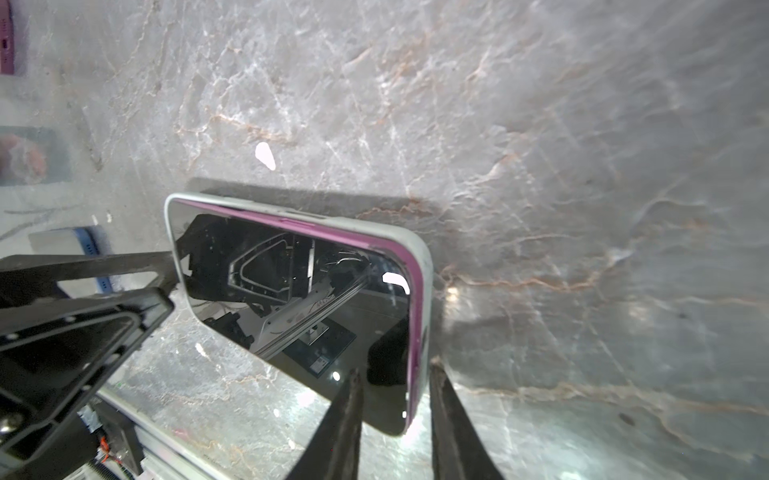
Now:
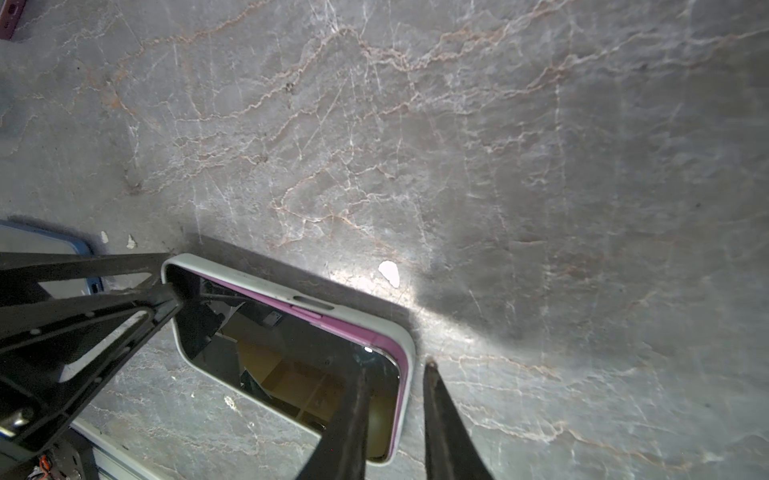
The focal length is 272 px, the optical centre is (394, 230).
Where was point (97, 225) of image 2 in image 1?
[88, 211]
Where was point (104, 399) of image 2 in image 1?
[131, 376]
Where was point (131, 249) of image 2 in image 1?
[111, 222]
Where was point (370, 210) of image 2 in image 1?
[235, 96]
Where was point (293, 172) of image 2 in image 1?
[178, 88]
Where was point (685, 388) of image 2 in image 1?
[559, 167]
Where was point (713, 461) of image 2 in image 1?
[622, 261]
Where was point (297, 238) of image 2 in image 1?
[197, 154]
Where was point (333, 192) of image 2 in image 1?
[207, 92]
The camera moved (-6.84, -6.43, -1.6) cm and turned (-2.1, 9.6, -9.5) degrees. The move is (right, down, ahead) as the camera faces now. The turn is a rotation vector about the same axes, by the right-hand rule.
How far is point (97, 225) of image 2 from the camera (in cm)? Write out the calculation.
Match in image 1: (88, 211)
Lens distortion: small
With the camera's turn undone = (88, 211) rotated by (2.1, -9.6, 9.5) degrees = (-33, 127)
Parallax in x = -33 - 97 = -130 px
Pixels from centre = -33 - 394 = -427 px
Depth = (focal length * move right - pixels from centre * move ahead) / parallax = (272 * (-6.84) - (-427) * (-1.6)) / (-130) = (-1860.48 - 683.2) / (-130) = -2543.68 / (-130) = 19.6 cm
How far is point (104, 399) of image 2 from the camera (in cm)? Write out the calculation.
Match in image 1: (131, 376)
Lens distortion: small, but non-square pixels can throw off triangulation
Estimated depth ≈ 25.1 cm
